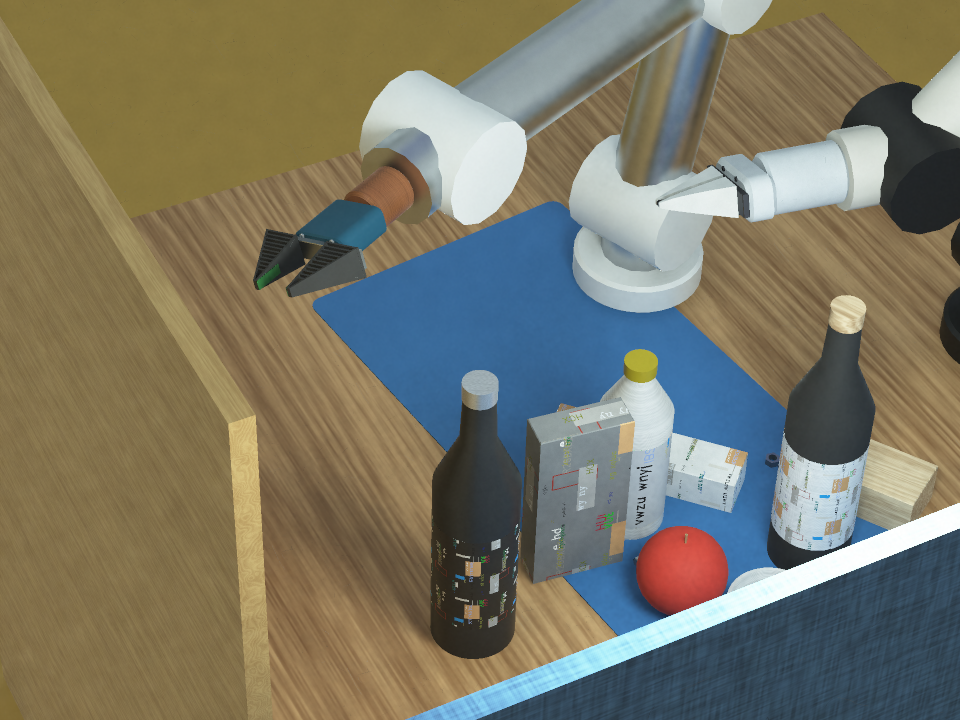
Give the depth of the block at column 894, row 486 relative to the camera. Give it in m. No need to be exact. 2.3
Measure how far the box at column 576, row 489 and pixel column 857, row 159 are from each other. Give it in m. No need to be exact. 0.4
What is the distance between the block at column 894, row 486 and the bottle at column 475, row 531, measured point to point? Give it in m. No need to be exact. 0.4
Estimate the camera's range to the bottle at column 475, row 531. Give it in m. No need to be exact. 2.0
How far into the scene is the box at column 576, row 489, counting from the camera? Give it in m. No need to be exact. 2.2
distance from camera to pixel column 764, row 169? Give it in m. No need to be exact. 2.2
